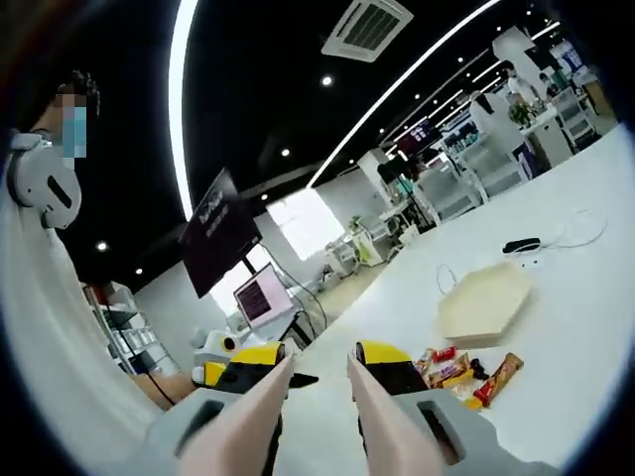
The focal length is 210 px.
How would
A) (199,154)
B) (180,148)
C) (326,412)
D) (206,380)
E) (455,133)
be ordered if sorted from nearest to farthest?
(206,380), (326,412), (180,148), (199,154), (455,133)

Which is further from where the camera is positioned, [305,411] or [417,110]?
[417,110]

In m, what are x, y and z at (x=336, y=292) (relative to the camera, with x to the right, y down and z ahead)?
(0.329, 0.987, 4.375)

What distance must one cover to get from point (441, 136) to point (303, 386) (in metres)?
2.91

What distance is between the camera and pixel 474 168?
4.330 ft

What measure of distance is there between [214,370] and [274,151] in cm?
397.8

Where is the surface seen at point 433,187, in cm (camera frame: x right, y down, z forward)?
(105.5, -54.6, 172.9)

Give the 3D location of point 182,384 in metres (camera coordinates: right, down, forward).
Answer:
(-0.201, 0.200, 0.202)

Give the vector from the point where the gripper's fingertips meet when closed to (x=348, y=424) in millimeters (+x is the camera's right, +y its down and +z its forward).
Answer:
(38, 267, 144)

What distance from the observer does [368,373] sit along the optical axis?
0.234ft

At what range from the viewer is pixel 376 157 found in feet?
18.59

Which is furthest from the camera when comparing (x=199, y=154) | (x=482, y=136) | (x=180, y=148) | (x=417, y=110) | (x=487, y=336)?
(x=417, y=110)

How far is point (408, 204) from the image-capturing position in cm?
378.6

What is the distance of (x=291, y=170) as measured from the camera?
460.9 cm

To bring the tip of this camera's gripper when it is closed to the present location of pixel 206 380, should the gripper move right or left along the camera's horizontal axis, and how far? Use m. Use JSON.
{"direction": "left", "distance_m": 0.138}

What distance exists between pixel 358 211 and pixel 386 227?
2.48 metres

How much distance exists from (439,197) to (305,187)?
4.35 m

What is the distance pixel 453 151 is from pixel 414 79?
3.01m

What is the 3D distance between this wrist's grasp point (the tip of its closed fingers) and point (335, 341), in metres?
0.57

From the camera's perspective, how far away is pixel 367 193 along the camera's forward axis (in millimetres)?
6238

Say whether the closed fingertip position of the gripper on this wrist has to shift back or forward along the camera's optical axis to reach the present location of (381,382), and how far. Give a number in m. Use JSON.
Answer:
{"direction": "back", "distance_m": 0.062}

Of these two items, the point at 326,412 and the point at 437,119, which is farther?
the point at 437,119

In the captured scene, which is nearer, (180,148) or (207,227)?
(207,227)

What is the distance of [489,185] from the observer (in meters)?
1.30

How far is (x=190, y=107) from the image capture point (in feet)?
5.37

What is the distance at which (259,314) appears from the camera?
38.22 inches

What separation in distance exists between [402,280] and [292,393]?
55.1 centimetres
